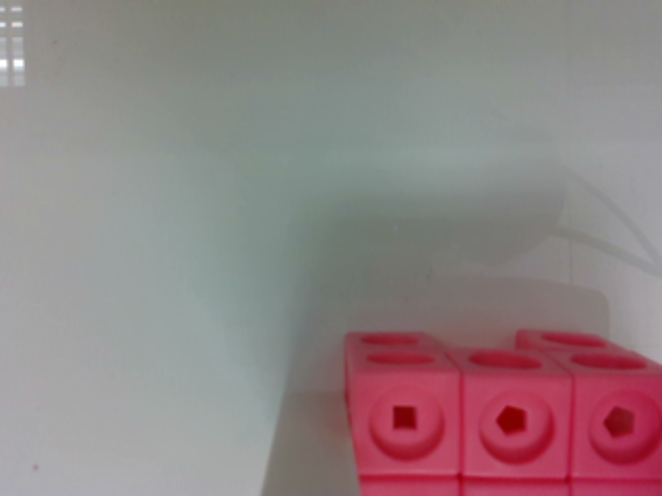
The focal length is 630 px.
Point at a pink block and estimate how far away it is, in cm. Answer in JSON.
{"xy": [516, 391], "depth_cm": 11.6}
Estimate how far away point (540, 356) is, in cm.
12.6
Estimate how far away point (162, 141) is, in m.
0.14
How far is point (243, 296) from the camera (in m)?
0.15
